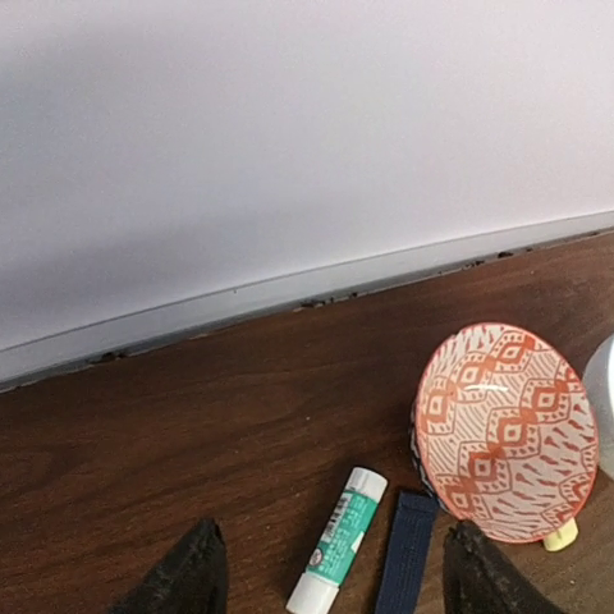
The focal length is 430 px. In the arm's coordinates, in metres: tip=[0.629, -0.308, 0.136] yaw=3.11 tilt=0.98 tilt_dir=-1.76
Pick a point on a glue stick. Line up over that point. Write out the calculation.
Glue stick: pixel (315, 591)
Where the gripper would land: (277, 546)
Offset right in the picture ~ 0.017 m
Offset up in the picture ~ -0.022 m
Picture right, in the arm's axes = (cos(yaw), sin(yaw)) = (cos(3.11), sin(3.11)) = (-1.000, 0.032)
Picture up, in the arm's axes = (-sin(yaw), cos(yaw)) = (-0.032, -1.000)
Move = offset right * picture right + offset up * picture up = 0.017 * (-1.000, 0.032) + (-0.022) * (-0.032, -1.000) = (-0.016, 0.023) m
Goal = tip + move = (0.629, -0.308) + (-0.016, 0.023) = (0.613, -0.285) m
Length of the move = sqrt((-0.016)**2 + 0.023**2) = 0.028 m
Lined up to begin with (within 0.02 m)? 0.028 >= 0.02, so no
